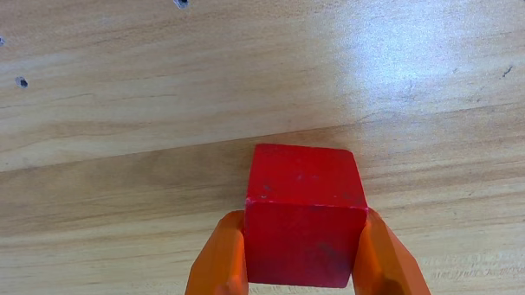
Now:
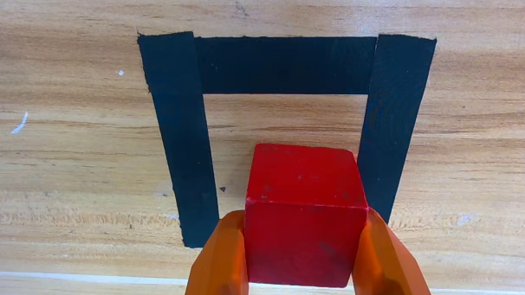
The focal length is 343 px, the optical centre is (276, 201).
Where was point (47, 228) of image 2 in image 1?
out of view
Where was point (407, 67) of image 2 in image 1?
out of view
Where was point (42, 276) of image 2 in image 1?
out of view
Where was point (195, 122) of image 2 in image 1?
moved
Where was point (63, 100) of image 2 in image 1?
out of view
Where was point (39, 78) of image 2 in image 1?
out of view
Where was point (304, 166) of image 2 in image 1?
moved
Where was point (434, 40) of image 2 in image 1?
out of view
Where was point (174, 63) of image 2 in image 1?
out of view
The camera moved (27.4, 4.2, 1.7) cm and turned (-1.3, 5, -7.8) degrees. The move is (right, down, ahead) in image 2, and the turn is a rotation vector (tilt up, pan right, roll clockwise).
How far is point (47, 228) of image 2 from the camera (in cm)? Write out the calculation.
Match in image 1: out of view, so can't triangulate
Depth ≈ 17.8 cm
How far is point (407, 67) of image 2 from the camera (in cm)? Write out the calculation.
Match in image 1: out of view, so can't triangulate
Depth ≈ 12.0 cm
